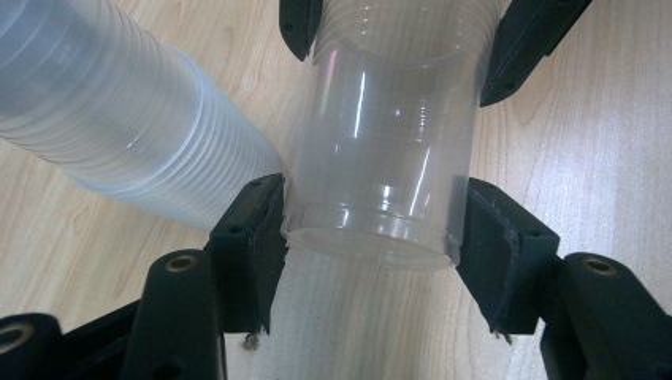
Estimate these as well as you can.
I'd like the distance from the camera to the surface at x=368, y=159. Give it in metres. It's roughly 0.079 metres from the lens.
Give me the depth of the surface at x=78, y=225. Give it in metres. Roughly 0.250 metres from the viewpoint.
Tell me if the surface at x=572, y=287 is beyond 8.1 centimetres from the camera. no
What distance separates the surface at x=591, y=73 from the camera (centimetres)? It's about 19.1 centimetres away.
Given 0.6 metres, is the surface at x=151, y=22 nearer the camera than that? yes
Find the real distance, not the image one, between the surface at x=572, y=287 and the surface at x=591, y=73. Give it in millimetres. 182 millimetres
